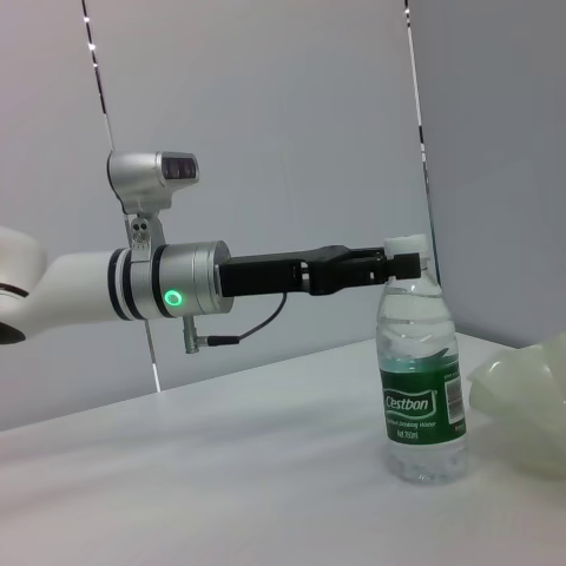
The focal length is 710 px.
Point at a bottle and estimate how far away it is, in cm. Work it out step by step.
Pixel: (416, 342)
Endpoints: (406, 237), (430, 482)
Span in the image = sqrt((430 - 406)^2 + (482 - 237)^2) = 246 px
True span: about 17.9 cm
Depth = focal length * true span / span in the image = 710 * 17.9 / 246 = 51.7 cm
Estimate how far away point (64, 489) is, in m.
0.616
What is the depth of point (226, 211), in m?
0.901
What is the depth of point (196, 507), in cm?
54.4
